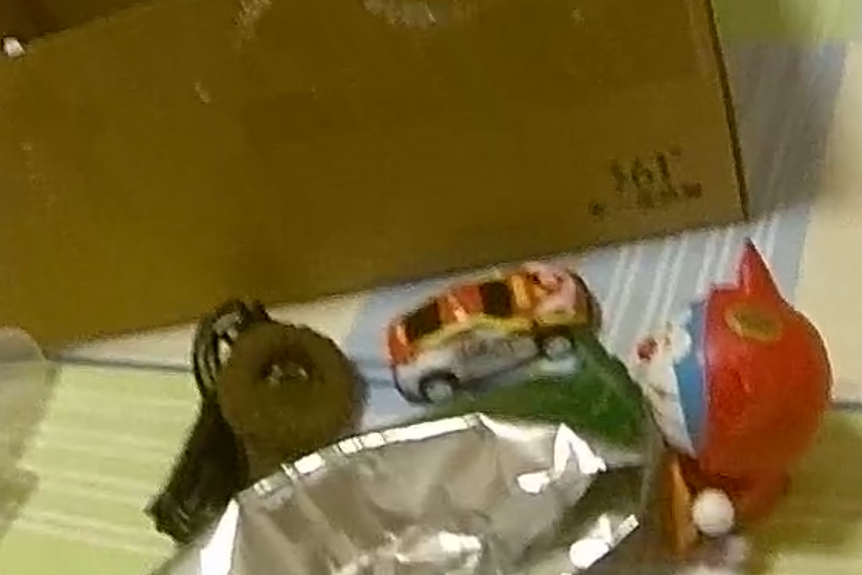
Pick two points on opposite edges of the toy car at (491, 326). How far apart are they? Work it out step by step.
True size ≈ 6.4 cm
Edge pixels: (390, 364), (589, 291)
Size in the image = √((589 − 390)² + (364 − 291)²) = 212 px
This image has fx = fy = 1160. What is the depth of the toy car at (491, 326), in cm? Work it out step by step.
Depth = focal length × true size / size in the image = 1160 × 6.4 / 212 = 35.0 cm
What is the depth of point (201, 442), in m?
0.348
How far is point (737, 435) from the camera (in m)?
0.259
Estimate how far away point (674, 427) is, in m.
0.266
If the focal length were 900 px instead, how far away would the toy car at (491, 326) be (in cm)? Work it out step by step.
Depth = focal length × true size / size in the image = 900 × 6.4 / 212 = 27.2 cm
